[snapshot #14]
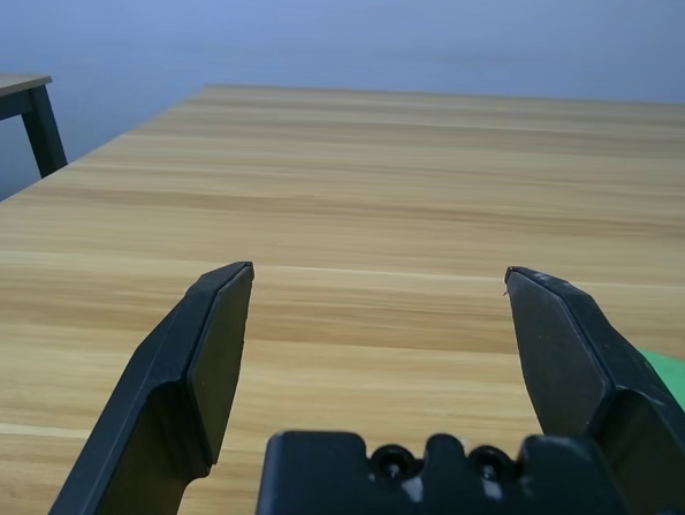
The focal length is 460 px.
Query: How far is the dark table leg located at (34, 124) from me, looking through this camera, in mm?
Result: 1080
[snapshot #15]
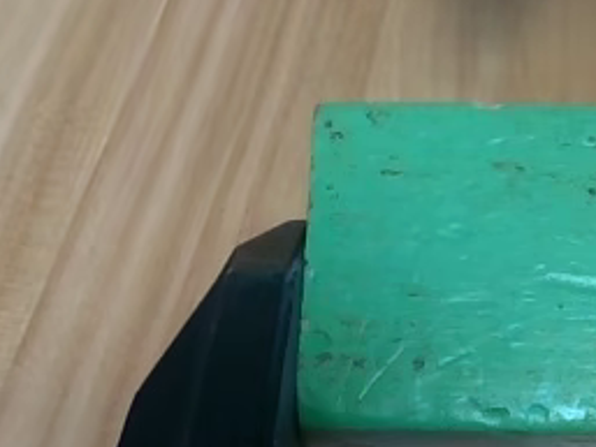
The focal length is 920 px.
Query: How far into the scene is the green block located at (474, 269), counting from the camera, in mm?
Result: 101
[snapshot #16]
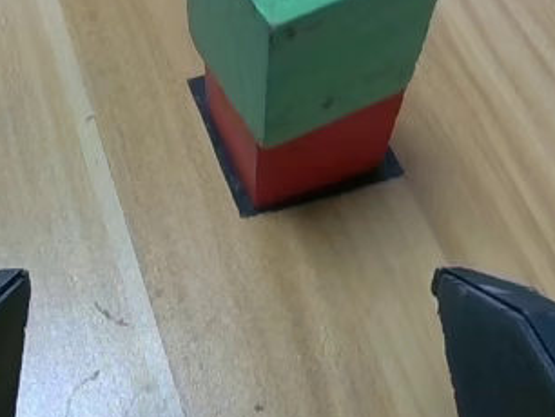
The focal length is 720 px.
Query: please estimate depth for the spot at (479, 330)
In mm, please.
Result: 108
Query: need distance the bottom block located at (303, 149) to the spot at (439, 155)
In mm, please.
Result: 50
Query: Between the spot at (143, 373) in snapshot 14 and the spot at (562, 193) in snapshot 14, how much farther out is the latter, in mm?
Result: 424
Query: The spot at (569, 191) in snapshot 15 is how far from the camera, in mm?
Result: 104
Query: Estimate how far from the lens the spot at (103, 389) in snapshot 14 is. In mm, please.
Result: 244
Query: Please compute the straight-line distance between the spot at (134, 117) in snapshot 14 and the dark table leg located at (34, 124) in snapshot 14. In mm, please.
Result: 240
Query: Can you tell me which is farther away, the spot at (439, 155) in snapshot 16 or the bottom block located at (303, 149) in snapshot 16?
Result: spot at (439, 155) in snapshot 16
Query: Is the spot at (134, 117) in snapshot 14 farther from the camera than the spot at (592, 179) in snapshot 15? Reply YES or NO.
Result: YES
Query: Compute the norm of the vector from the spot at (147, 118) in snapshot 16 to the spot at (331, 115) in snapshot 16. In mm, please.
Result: 66
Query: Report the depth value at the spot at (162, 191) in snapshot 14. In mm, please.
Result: 493
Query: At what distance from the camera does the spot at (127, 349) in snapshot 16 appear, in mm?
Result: 182
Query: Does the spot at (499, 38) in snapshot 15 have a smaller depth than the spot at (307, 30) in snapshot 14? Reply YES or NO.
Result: YES
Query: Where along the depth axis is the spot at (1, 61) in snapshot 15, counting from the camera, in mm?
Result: 237
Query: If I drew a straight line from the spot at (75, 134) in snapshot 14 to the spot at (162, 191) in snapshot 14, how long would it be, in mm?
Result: 817
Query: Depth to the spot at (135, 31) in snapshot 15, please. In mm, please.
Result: 240
